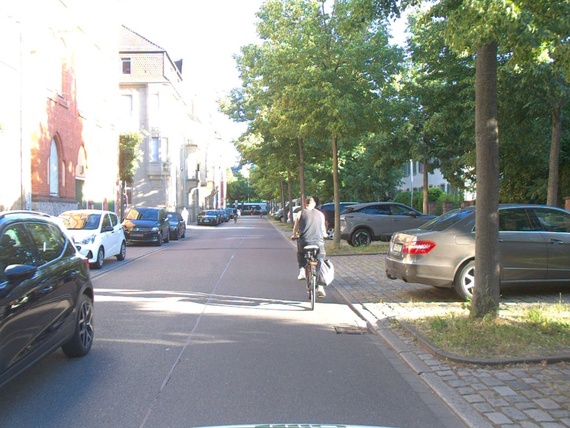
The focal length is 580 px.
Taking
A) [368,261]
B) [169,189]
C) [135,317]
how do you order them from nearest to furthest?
[135,317] → [368,261] → [169,189]

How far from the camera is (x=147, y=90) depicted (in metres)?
49.2

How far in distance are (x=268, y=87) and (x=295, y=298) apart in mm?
10635

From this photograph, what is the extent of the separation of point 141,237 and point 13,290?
67.0ft

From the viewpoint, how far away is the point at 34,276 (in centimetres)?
470

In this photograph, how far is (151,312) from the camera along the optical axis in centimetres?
865

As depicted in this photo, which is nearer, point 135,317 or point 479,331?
point 479,331

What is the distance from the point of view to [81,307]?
5994 millimetres

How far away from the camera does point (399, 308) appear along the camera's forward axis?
8588 mm

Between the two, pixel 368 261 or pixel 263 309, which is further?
pixel 368 261

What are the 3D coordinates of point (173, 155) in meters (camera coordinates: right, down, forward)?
(-10.65, -5.31, 54.57)

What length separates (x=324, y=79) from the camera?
17.1 m

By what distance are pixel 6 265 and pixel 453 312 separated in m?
5.29

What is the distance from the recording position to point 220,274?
13.4 meters

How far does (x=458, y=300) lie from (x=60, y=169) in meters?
18.1

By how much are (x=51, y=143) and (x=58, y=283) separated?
17.6m

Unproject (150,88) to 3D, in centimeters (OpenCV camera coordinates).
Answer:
(-1151, -1023, 4901)

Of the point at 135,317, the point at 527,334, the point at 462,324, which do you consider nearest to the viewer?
the point at 527,334

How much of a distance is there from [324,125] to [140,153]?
23.8 meters

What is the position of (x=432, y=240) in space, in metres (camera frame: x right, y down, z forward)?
(2.36, 0.41, 9.25)

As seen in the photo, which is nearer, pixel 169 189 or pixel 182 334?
pixel 182 334

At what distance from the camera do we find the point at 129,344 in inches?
266

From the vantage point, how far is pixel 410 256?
930 cm
